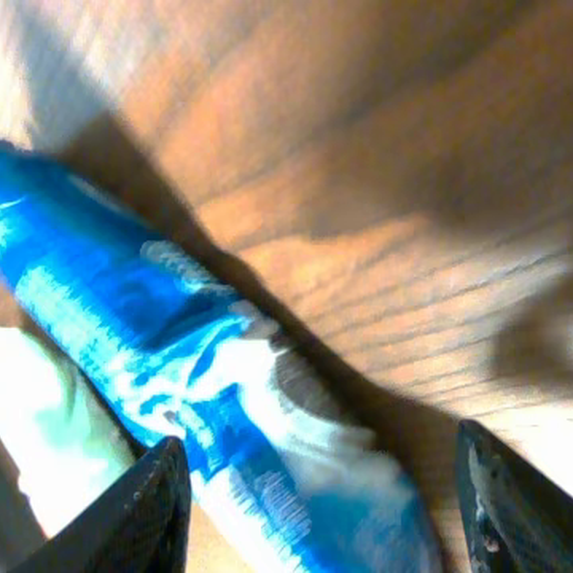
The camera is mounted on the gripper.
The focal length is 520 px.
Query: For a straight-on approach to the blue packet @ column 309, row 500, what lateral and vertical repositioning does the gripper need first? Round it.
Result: right: 0 centimetres; down: 2 centimetres
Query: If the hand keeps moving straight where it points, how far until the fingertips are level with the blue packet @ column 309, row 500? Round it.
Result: around 1 centimetre
